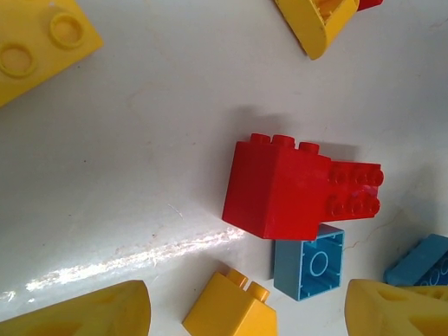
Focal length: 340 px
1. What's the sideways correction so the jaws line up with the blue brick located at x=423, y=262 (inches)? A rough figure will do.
right 5 inches
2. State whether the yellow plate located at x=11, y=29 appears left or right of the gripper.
left
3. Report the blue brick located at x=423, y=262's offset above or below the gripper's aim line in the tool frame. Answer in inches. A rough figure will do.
down 4 inches
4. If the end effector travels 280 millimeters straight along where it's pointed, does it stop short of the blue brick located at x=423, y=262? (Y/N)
N
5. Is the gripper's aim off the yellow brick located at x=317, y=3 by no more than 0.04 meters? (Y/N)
N
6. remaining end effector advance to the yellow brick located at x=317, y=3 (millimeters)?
106 millimeters
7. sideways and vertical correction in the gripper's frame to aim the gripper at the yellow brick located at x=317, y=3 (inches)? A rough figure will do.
right 1 inch, up 3 inches
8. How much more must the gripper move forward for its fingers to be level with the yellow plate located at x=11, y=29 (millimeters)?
30 millimeters
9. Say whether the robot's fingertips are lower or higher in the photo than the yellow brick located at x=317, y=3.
lower
